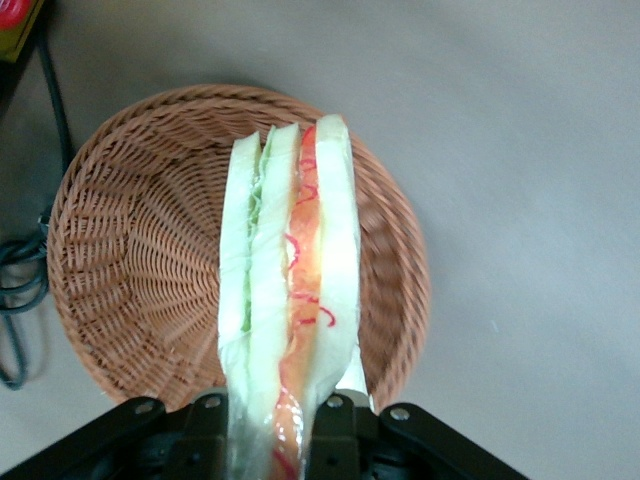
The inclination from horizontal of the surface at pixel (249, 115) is 59 deg.
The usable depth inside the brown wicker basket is 5 centimetres.
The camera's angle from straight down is 16 deg.
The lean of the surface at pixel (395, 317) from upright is 28 deg.
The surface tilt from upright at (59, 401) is 90 deg.
